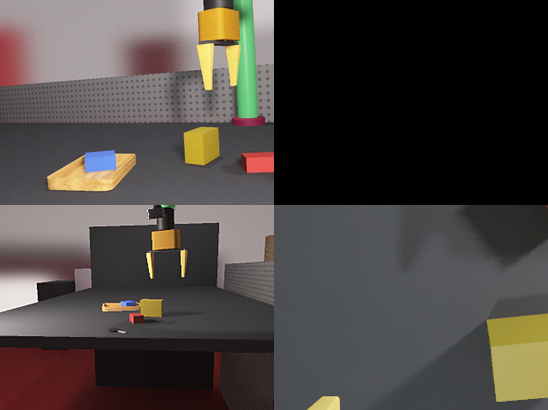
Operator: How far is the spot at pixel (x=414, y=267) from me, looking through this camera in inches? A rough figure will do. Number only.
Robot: 11
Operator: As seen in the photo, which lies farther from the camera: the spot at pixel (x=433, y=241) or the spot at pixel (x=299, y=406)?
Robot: spot at pixel (x=299, y=406)
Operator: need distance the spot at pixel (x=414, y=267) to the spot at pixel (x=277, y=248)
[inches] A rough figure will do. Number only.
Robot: 4
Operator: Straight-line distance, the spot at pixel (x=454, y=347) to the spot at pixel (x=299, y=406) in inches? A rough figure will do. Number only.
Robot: 5
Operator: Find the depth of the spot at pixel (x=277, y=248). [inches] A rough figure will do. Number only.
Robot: 11
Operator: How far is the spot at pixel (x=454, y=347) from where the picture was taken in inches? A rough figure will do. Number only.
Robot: 11
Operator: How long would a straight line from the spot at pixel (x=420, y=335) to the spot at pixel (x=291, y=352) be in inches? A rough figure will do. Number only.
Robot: 3
